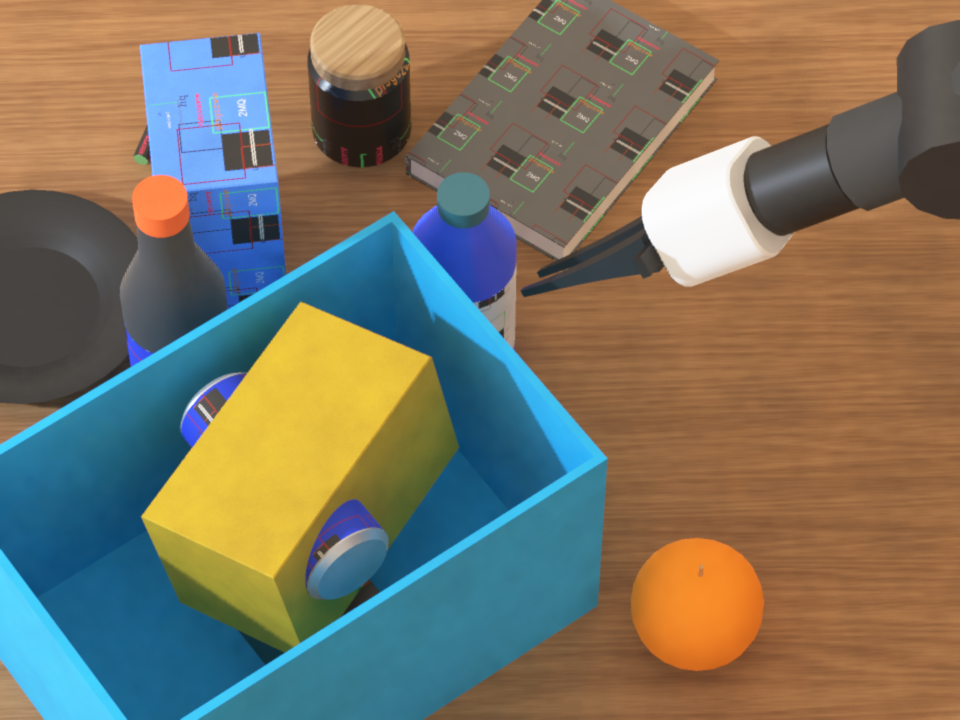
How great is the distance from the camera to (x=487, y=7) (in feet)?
7.281

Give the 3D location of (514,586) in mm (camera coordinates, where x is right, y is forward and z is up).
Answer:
(19, 1891, -126)

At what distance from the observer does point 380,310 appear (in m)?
1.992

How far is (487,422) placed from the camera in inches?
77.41

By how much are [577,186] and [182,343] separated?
0.342 m

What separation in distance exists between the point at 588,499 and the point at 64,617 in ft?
1.079

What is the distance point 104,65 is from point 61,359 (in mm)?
226

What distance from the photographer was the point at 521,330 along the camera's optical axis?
2.088 m

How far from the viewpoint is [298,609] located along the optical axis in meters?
1.838

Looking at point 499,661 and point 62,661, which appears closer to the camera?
point 62,661

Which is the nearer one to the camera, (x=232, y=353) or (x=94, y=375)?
(x=232, y=353)

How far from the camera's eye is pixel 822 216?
1.848 meters

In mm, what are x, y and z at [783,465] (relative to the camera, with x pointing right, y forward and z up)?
(181, 2037, -63)

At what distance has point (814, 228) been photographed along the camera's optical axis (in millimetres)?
2128

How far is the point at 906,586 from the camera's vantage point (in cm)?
199.4

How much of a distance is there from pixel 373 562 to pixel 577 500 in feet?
0.381

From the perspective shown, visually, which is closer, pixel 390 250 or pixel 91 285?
pixel 390 250
